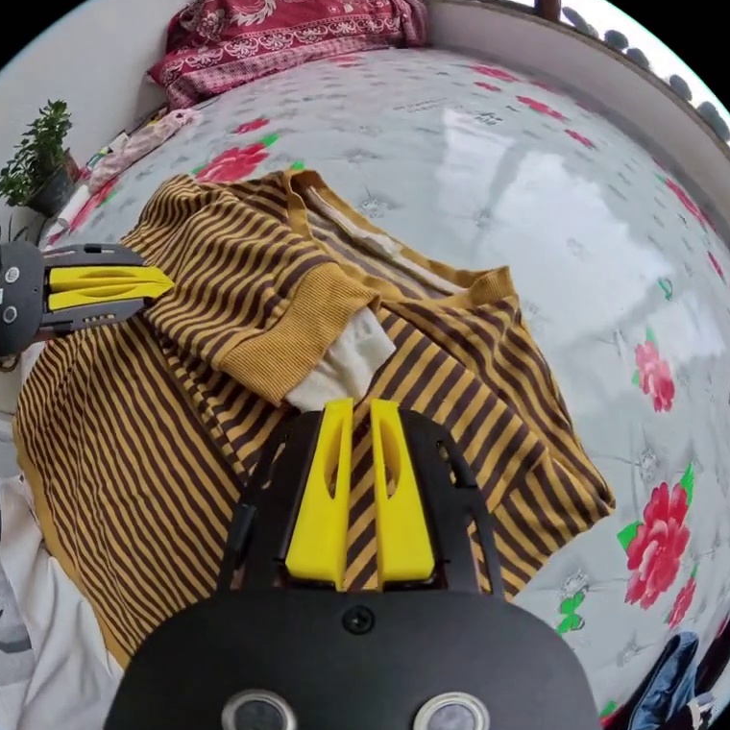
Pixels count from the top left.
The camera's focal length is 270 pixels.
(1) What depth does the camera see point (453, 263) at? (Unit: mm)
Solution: 207 mm
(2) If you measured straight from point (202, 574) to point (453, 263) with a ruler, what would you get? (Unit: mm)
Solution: 302 mm
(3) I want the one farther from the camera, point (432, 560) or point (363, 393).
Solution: point (363, 393)
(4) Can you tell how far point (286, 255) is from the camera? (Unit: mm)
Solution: 172 mm
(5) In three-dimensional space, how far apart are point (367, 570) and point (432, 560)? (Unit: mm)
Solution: 93 mm
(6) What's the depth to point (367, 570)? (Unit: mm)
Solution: 119 mm
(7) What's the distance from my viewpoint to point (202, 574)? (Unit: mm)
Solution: 126 mm
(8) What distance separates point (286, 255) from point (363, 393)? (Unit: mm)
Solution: 106 mm
